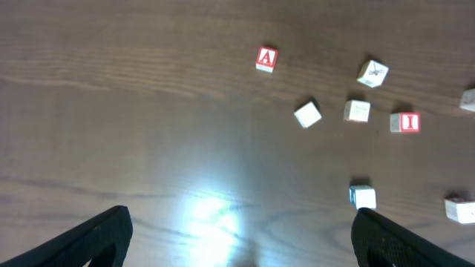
To group a napkin with the cube at [357, 107], which side of the photo, right or left, should it be placed on?
A) left
B) right
B)
Sweeping your eyes across from the left edge, would the cube at [357, 107] be seen before or after the midpoint?
A) before
B) after
B)
